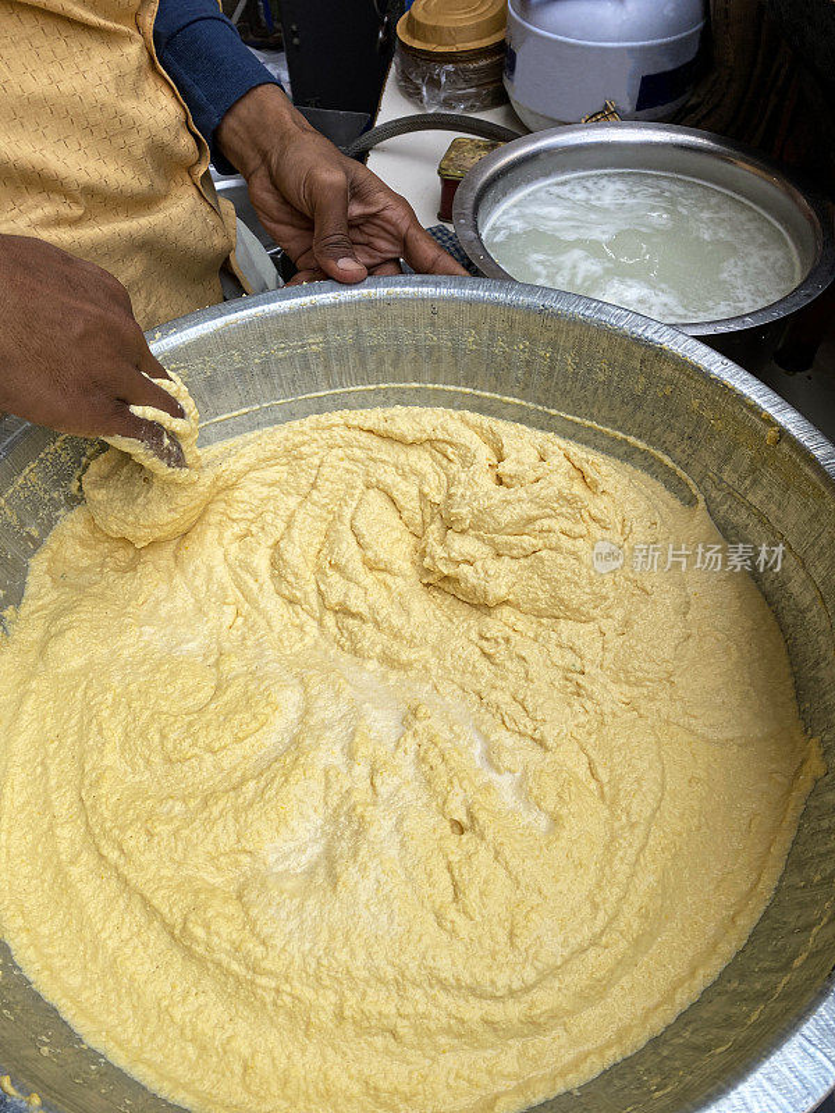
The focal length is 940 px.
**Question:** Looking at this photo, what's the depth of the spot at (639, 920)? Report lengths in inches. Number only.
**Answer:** 20

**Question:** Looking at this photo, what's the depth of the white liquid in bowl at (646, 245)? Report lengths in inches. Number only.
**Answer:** 33

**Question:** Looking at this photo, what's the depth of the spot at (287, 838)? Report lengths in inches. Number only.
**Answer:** 21

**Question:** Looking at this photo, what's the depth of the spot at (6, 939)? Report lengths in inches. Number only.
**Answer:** 20

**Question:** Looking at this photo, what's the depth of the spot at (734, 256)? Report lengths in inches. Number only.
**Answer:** 32

